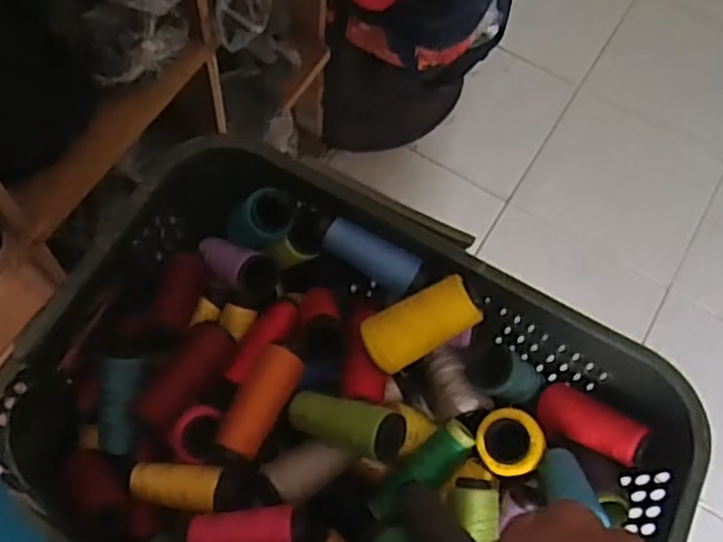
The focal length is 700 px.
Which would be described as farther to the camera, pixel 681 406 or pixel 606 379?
pixel 606 379

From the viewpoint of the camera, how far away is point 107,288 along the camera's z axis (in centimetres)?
62.1

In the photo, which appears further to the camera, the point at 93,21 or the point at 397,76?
the point at 397,76

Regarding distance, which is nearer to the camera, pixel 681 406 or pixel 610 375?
pixel 681 406

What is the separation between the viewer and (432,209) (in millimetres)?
1586

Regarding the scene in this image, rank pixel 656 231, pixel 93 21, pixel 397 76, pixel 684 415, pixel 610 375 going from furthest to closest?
pixel 656 231
pixel 397 76
pixel 93 21
pixel 610 375
pixel 684 415

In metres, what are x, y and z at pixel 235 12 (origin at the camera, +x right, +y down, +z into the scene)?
(-0.156, -0.318, 0.874)

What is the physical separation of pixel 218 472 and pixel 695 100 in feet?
5.159

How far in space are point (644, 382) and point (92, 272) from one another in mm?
498

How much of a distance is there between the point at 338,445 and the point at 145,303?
244 millimetres

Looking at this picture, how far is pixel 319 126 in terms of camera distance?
1.476m

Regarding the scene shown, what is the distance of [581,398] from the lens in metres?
0.664

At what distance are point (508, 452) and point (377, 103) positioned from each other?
97.7 cm

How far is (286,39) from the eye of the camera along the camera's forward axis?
121.0 cm

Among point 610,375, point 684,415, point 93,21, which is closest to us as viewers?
point 684,415

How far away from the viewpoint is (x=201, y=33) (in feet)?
2.851

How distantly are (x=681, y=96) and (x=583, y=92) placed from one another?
0.809ft

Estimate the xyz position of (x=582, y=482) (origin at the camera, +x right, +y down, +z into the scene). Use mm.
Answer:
(198, 189, 617)

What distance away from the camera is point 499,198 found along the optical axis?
157.8 centimetres

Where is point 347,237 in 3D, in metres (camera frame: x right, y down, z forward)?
(-0.014, -0.032, 0.665)

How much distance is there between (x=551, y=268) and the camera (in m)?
1.535

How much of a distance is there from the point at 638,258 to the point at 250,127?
2.971 ft

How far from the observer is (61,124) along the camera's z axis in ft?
2.618
